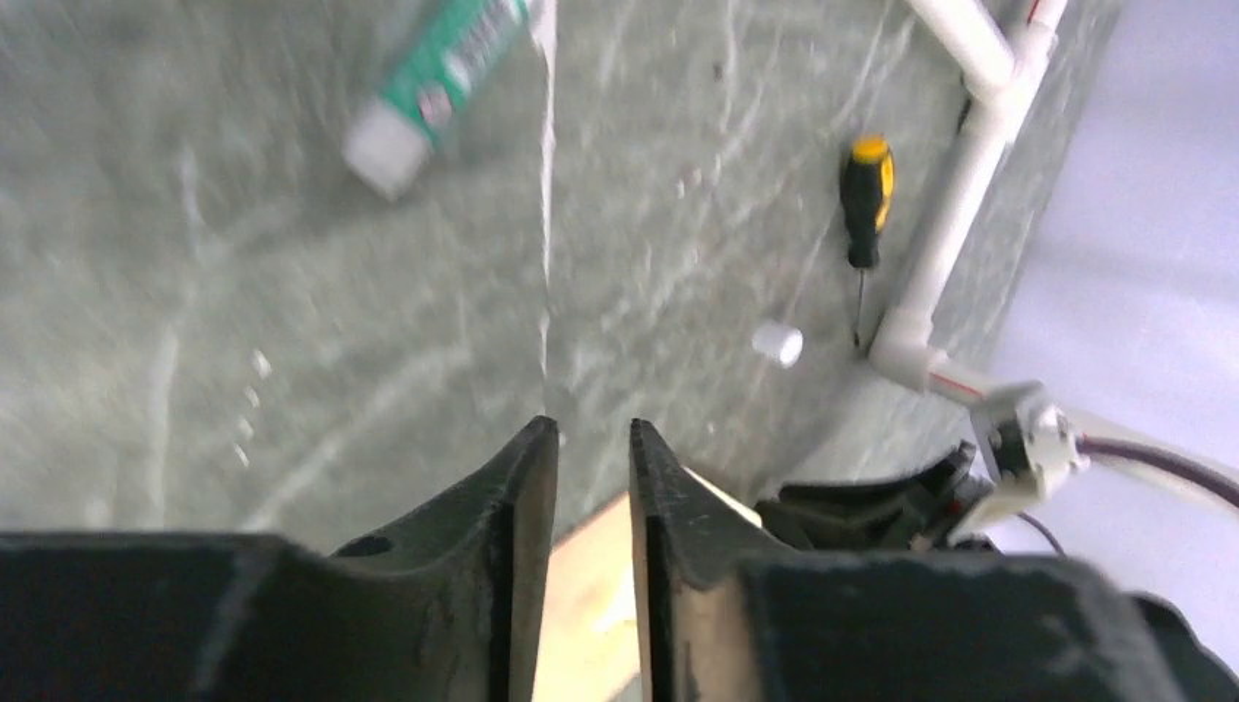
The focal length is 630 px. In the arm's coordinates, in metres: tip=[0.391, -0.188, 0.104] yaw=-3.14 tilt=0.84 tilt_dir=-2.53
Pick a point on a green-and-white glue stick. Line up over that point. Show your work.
Green-and-white glue stick: at (402, 123)
Spot straight below the gripper: (416, 316)
Gap right in the picture ≈ 0.001 m
Gap up in the picture ≈ 0.062 m
Picture right, in the arm's axes = (cos(yaw), sin(yaw)) = (cos(-3.14), sin(-3.14)) = (-1.000, -0.002)
Picture up, in the arm's axes = (-sin(yaw), cos(yaw)) = (0.002, -1.000)
Move = gap right × picture right + gap up × picture up = 0.001 × (-1.000, -0.002) + 0.062 × (0.002, -1.000) = (-0.001, -0.062) m
New position = tip + move = (0.391, -0.188) + (-0.001, -0.062) = (0.390, -0.250) m
Length of the move = √((-0.001)² + (-0.062)²) = 0.062 m
Already lined up (within 0.02 m)? 0.062 ≥ 0.02, so no
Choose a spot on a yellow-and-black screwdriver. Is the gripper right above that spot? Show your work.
Yellow-and-black screwdriver: at (867, 179)
Spot straight below the gripper: (416, 316)
Gap right in the picture ≈ 0.245 m
Gap up in the picture ≈ 0.022 m
Picture right, in the arm's axes = (cos(yaw), sin(yaw)) = (cos(-3.14), sin(-3.14)) = (-1.000, -0.002)
Picture up, in the arm's axes = (-sin(yaw), cos(yaw)) = (0.002, -1.000)
Move = gap right × picture right + gap up × picture up = 0.245 × (-1.000, -0.002) + 0.022 × (0.002, -1.000) = (-0.245, -0.022) m
New position = tip + move = (0.391, -0.188) + (-0.245, -0.022) = (0.146, -0.210) m
Length of the move = √((-0.245)² + (-0.022)²) = 0.246 m
Lined up (within 0.02 m)? 0.246 ≥ 0.02, so no
